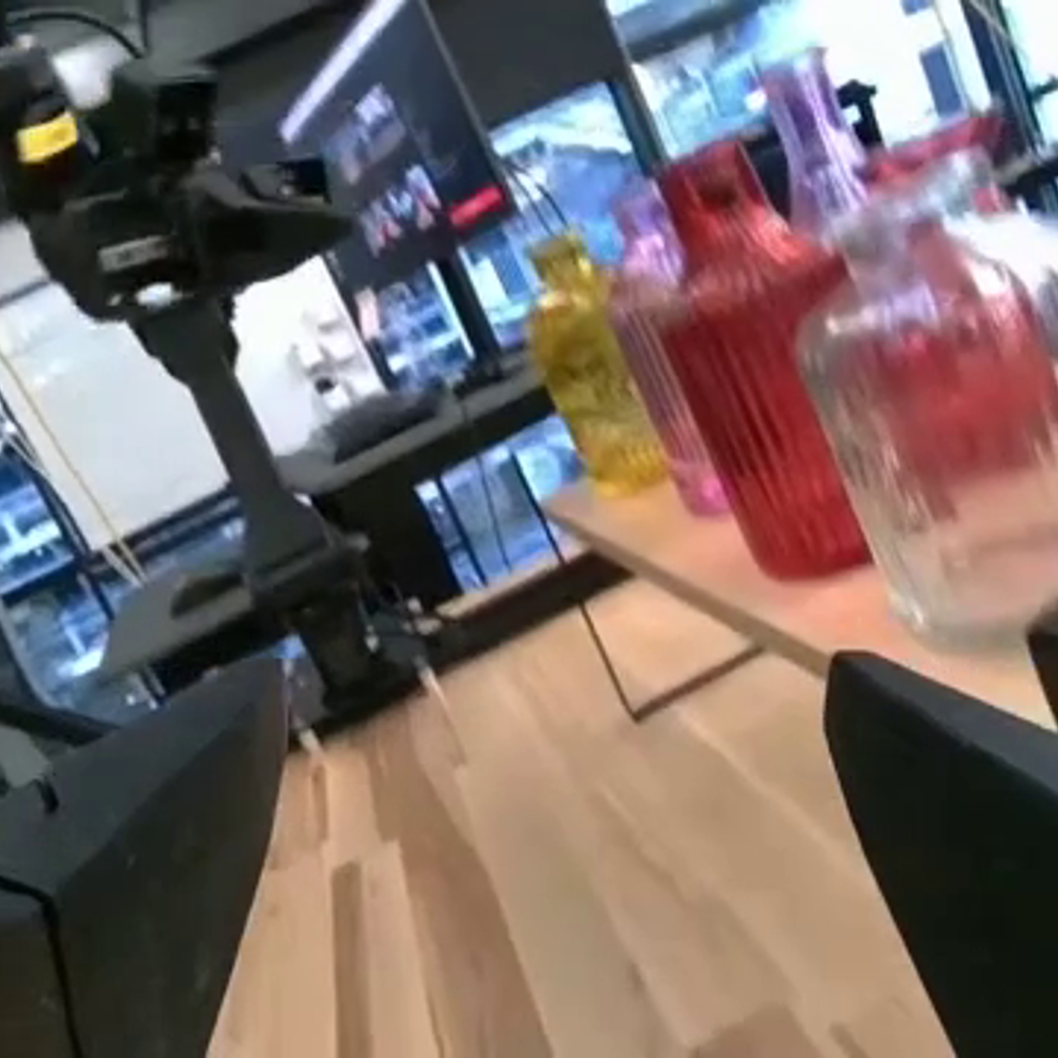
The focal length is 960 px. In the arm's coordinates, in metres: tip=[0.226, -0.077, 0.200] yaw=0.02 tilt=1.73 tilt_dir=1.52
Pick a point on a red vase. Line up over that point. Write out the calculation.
Red vase: at (762, 274)
Going straight down, the gripper lands: below the picture
Error right in the picture ≈ 0.087 m
Error up in the picture ≈ 0.169 m
Picture right, in the arm's axes = (cos(yaw), sin(yaw)) = (cos(0.02), sin(0.02)) = (1.000, 0.020)
Picture up, in the arm's axes = (-sin(yaw), cos(yaw)) = (-0.020, 1.000)
Move = error right × picture right + error up × picture up = 0.087 × (1.000, 0.020) + 0.169 × (-0.020, 1.000) = (0.084, 0.171) m
New position = tip + move = (0.226, -0.077) + (0.084, 0.171) = (0.310, 0.094) m
Length of the move = √(0.084² + 0.171²) = 0.191 m
Lined up already (within 0.02 m)? 0.191 ≥ 0.02, so no
